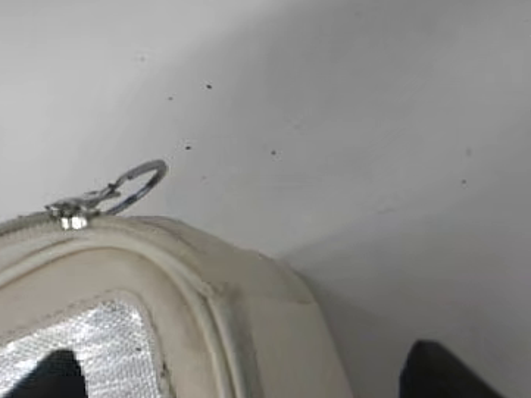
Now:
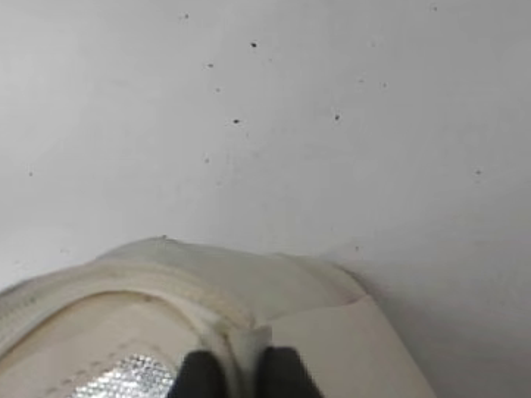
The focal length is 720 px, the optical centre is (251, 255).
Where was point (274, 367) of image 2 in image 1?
on the gripper
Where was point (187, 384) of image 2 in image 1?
on the gripper
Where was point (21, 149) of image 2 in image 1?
out of view
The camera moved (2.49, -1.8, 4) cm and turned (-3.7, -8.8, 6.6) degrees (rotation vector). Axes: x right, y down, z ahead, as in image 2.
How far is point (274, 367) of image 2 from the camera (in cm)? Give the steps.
In image 1: it moves with the camera, so can't triangulate
Estimated depth ≈ 10.7 cm
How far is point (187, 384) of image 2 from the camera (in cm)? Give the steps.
In image 1: it moves with the camera, so can't triangulate
Estimated depth ≈ 10.3 cm
